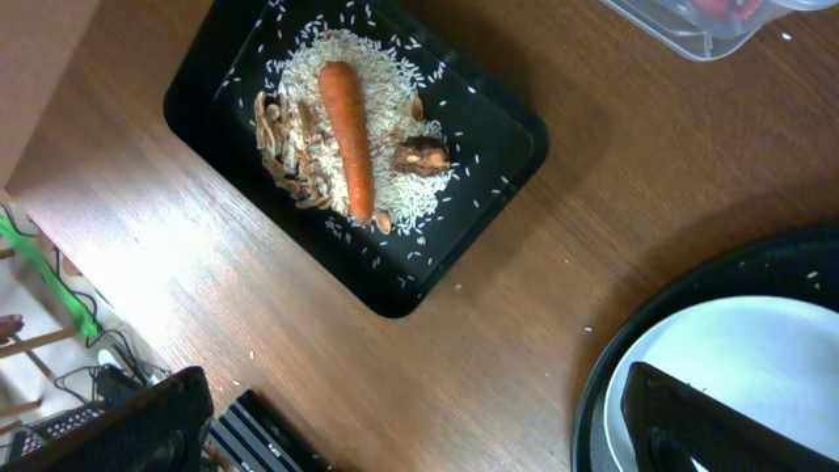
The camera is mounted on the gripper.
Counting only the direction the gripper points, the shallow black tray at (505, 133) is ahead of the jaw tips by 0.255 m.
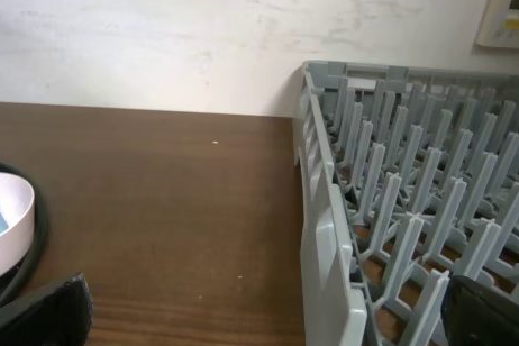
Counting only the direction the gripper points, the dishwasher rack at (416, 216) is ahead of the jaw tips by 0.142 m.
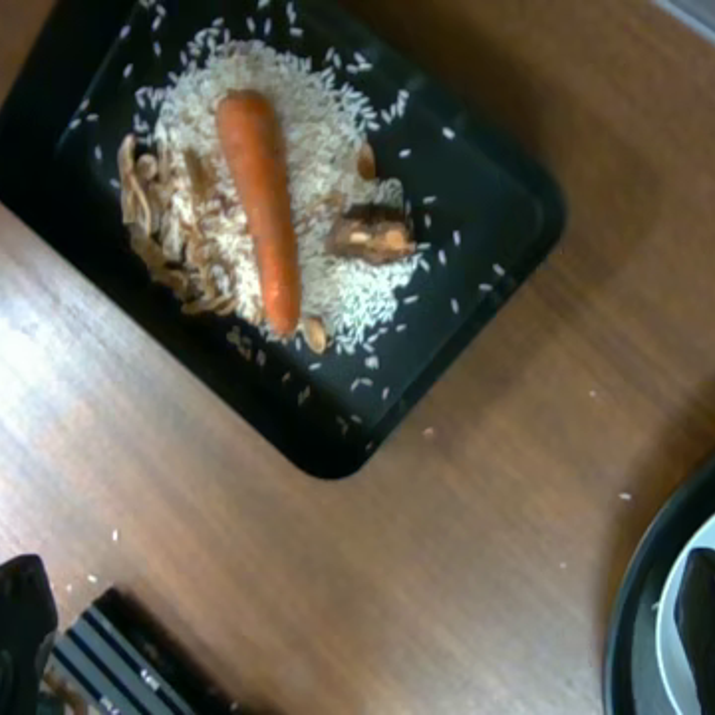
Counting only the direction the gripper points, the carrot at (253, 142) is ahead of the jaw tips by 0.264 m.
